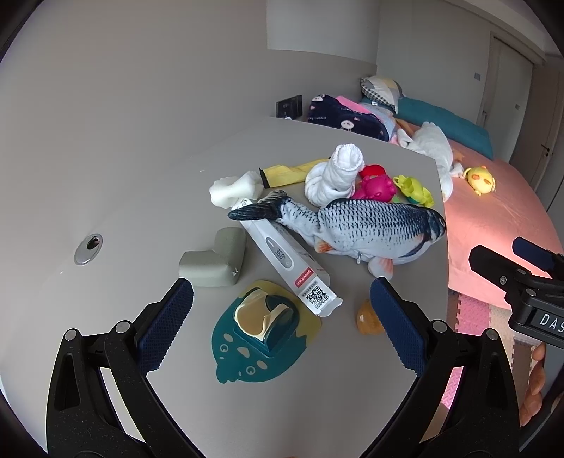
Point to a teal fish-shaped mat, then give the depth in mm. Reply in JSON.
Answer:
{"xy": [261, 335], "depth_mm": 142}

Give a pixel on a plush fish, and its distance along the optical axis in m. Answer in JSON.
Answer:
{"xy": [369, 229], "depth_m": 0.202}

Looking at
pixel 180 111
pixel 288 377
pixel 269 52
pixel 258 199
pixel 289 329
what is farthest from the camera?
pixel 269 52

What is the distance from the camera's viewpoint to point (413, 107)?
4.889 ft

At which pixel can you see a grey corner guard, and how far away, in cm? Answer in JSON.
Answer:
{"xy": [215, 261], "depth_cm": 19.3}

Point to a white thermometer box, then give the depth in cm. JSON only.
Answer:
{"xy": [287, 259], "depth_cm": 20.0}

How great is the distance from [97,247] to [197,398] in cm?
26.2

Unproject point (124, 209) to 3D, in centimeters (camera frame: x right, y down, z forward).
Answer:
(-27.1, -2.6, 29.9)

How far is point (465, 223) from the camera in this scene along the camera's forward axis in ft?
2.337

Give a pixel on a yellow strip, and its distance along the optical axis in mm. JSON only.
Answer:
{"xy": [285, 173], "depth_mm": 317}

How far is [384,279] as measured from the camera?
0.101m

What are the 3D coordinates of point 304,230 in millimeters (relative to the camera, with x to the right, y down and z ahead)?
(22, 6, 223)

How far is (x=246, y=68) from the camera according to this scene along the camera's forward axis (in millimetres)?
437

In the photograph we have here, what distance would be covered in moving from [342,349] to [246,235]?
15.2cm

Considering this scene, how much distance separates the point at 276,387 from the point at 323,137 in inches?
19.29

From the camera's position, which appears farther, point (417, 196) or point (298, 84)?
point (298, 84)

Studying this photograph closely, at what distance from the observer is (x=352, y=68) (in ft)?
3.911

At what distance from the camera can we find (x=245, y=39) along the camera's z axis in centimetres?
38.1

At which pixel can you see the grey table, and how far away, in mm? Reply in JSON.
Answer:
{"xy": [154, 226], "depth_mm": 271}

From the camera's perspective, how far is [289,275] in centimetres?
19.4

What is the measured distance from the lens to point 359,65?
52.17 inches

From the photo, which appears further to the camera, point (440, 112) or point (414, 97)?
point (414, 97)

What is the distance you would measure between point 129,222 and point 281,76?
0.602m
